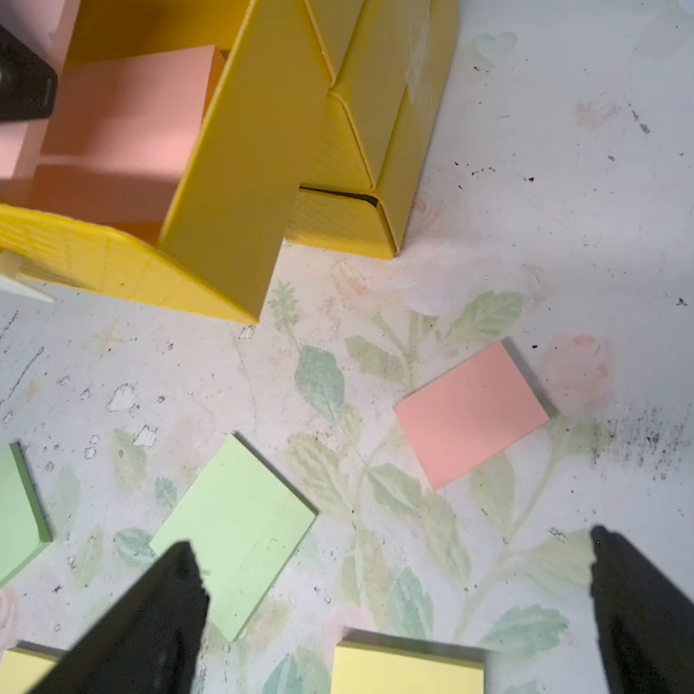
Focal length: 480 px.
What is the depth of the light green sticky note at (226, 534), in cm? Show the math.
True size: about 7.6 cm
Edges: (181, 500), (278, 573)
Apparent size = sqrt((278 - 181)^2 + (573 - 500)^2) = 121 px
Depth = focal length * true size / apparent size = 480 * 7.6 / 121 = 30.1 cm
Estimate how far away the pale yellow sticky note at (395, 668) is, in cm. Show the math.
True size: about 7.6 cm
Edges: (333, 668), (483, 668)
Apparent size = 483 - 333 = 150 px
Depth = focal length * true size / apparent size = 480 * 7.6 / 150 = 24.3 cm
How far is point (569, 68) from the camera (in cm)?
37.6
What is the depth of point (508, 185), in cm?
34.7
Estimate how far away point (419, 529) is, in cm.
27.5
